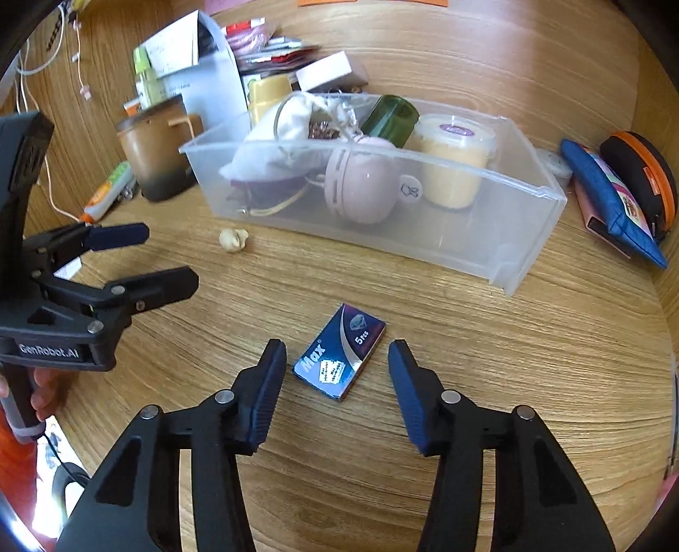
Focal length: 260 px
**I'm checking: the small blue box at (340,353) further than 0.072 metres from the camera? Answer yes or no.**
yes

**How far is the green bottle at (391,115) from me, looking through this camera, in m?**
0.184 metres

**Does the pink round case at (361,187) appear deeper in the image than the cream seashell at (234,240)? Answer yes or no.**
no

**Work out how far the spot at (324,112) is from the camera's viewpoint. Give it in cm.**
15.1 centimetres

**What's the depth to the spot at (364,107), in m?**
0.230 metres

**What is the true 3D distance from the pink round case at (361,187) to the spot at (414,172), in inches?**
1.3 inches

